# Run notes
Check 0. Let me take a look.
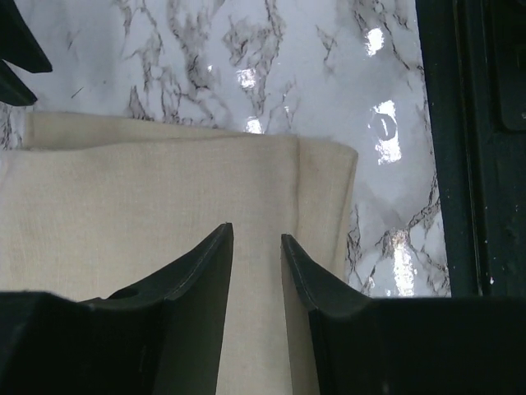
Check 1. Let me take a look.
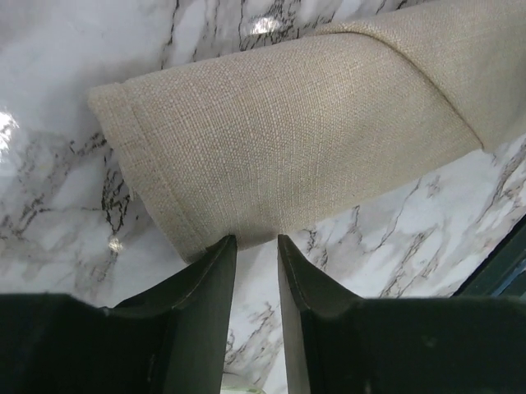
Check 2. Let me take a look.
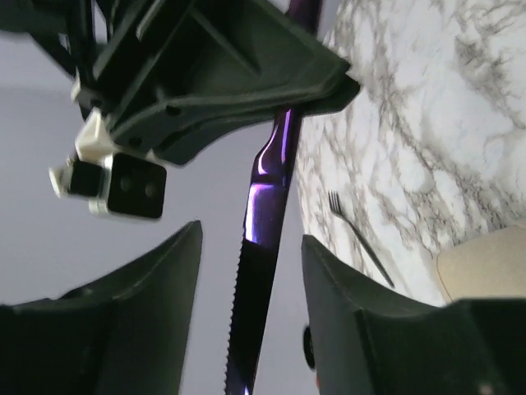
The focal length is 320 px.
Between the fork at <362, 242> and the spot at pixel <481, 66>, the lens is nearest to the spot at pixel <481, 66>.
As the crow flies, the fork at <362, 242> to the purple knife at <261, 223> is 16.7 inches.
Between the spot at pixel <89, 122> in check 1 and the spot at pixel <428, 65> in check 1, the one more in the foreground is the spot at pixel <89, 122> in check 1.
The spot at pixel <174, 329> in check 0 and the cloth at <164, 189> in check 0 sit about 7.2 inches from each other.
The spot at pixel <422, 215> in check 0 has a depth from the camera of 8.5 inches.
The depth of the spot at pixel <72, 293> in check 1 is 5.3 inches.
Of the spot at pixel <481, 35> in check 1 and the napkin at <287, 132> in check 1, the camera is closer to the napkin at <287, 132> in check 1.
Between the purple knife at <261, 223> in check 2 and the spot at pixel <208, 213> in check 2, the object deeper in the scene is the spot at pixel <208, 213> in check 2.
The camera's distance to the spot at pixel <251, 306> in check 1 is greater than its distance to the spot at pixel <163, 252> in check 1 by 1.7 inches.
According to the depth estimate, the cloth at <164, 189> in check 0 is 9.5 inches from the camera.
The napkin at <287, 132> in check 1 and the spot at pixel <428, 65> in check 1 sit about 2.7 inches from each other.
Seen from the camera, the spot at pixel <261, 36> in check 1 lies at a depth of 4.7 inches.
